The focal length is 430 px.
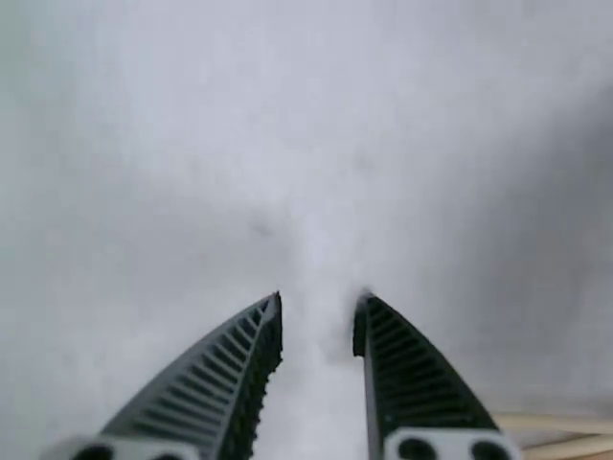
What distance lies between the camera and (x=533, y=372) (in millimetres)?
159

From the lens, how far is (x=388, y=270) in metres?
0.160

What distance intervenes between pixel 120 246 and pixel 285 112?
0.264ft

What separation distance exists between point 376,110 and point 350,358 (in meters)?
0.092

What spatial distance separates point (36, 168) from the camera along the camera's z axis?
164 millimetres

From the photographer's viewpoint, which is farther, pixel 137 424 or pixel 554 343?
pixel 554 343

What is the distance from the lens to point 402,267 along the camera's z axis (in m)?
0.160

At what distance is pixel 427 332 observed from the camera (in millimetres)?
161

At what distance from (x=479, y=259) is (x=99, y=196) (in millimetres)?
143

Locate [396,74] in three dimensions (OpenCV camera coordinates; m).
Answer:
(0.032, -0.057, 0.156)

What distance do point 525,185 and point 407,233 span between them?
0.147ft

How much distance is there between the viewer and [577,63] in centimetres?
15.3

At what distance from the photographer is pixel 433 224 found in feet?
0.519

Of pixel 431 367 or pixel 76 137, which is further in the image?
pixel 76 137

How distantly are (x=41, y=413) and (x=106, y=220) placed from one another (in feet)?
0.265

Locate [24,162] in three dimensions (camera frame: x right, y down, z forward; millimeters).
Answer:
(-107, -26, 165)

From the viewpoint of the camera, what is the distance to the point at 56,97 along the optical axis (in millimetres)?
163

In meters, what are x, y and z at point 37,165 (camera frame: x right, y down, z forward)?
(-0.102, -0.025, 0.164)

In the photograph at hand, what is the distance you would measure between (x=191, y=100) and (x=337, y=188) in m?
0.063

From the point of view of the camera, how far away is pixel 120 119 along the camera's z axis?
162mm
